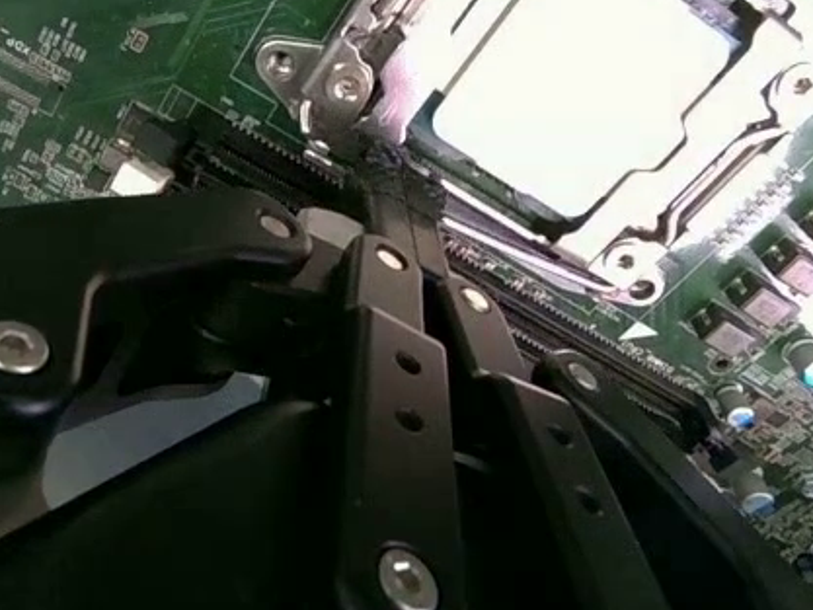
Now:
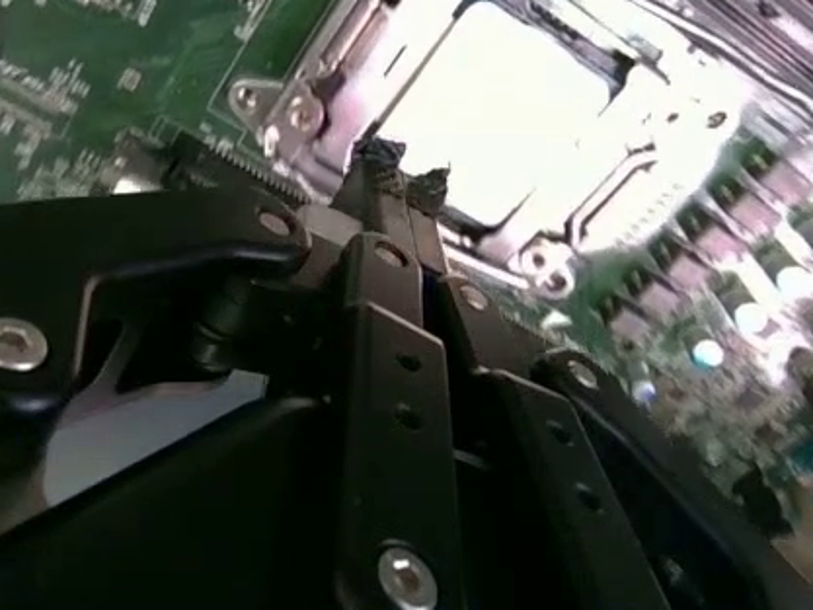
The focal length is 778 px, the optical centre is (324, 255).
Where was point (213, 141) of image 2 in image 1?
[236, 116]
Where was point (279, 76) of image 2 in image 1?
[320, 36]
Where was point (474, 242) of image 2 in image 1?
[550, 240]
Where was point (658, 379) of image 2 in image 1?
[755, 401]
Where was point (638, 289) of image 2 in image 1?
[741, 296]
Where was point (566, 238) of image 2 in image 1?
[659, 235]
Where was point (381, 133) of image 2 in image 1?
[443, 106]
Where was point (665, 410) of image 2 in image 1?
[762, 438]
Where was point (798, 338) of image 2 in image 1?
out of view
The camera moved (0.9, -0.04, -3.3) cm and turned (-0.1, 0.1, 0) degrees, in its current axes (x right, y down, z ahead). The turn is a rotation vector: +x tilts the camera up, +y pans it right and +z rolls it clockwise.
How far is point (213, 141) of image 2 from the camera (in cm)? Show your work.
Match in image 1: (236, 116)
Lens distortion: small
Without the rotation = (236, 116) rotated by (0.1, -0.1, 0) degrees = (235, 115)
Parallax in y = 115 - 141 = -26 px
Pixels from centre = 115 - 255 = -140 px
Depth = (focal length * move down - pixels from centre * move ahead) / parallax = (778 * (-0.04) - (-140) * (-3.3)) / (-26) = (-31.12 - 462) / (-26) = -493.12 / (-26) = 19.0 cm
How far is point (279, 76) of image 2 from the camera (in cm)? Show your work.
Match in image 1: (320, 36)
Lens distortion: small
Without the rotation = (320, 36) rotated by (0.1, -0.1, 0) degrees = (319, 35)
Parallax in y = 35 - 76 = -41 px
Pixels from centre = 35 - 255 = -220 px
Depth = (focal length * move down - pixels from centre * move ahead) / parallax = (778 * (-0.04) - (-220) * (-3.3)) / (-41) = (-31.12 - 726) / (-41) = -757.12 / (-41) = 18.5 cm
